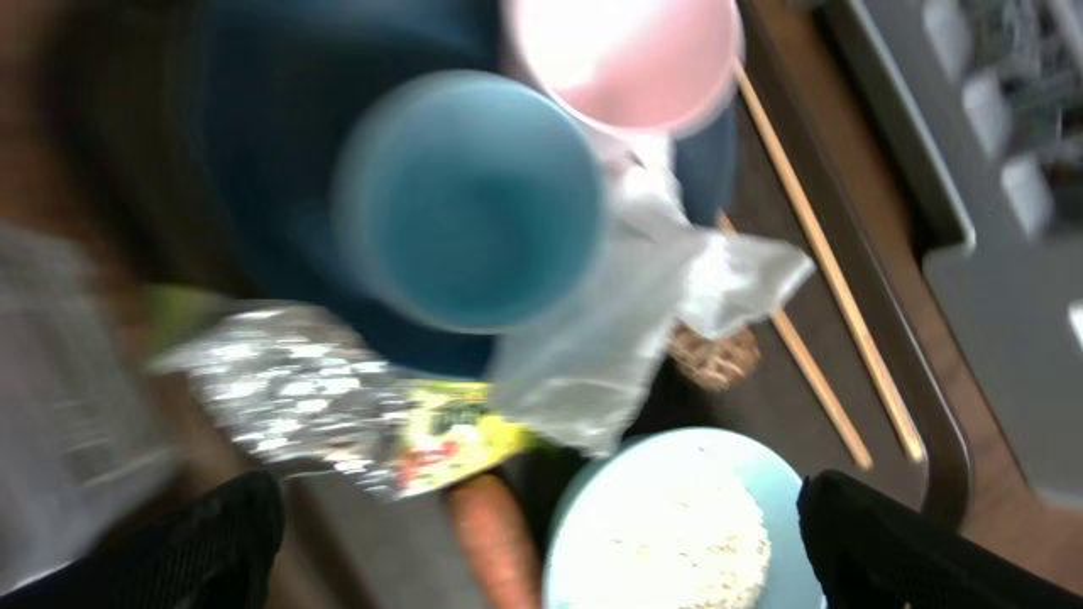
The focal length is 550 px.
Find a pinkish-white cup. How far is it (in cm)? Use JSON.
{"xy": [633, 60], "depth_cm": 18.9}
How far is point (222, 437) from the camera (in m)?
0.221
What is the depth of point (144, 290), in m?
0.218
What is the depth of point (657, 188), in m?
0.222
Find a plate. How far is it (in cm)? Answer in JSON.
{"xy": [670, 450], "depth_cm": 23.2}
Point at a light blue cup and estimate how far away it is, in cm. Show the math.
Pixel: (467, 185)
Opposite edges: (403, 310), (535, 93)
Apparent span = sqrt((535 - 403)**2 + (310 - 93)**2) = 254 px
Physical span ~ 7.5 cm
Depth = focal length * physical span / apparent span = 550 * 7.5 / 254 = 16.2 cm
